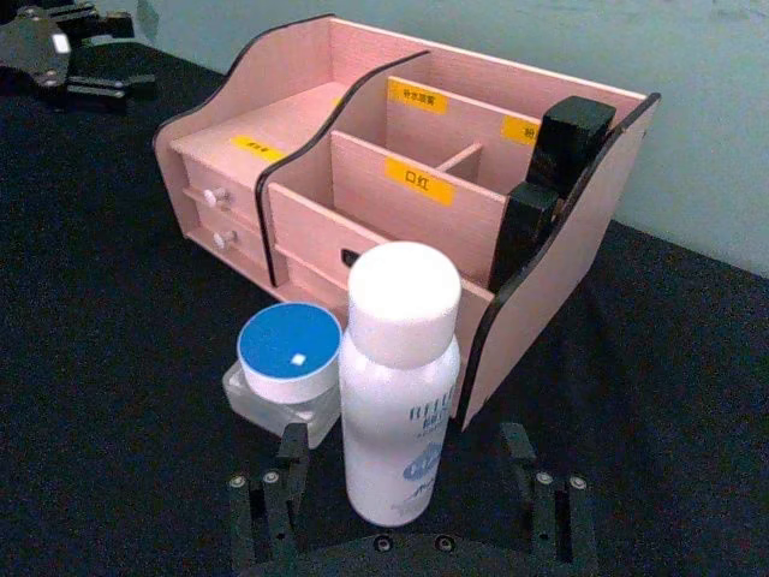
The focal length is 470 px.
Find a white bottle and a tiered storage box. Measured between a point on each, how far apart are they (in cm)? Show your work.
White bottle: pixel (400, 384), depth ≈ 15.4 cm
Tiered storage box: pixel (398, 204), depth ≈ 30.4 cm
Gap in the image plane ≈ 8.5 cm
Depth gap = 30.4 - 15.4 = 15.0 cm
Distance = √(gap in the image plane² + depth gap²) = √(8.5² + 15.0²) = 17.2 cm
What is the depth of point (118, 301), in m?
0.337
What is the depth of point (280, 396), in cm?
23.3
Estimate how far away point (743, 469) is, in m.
0.254
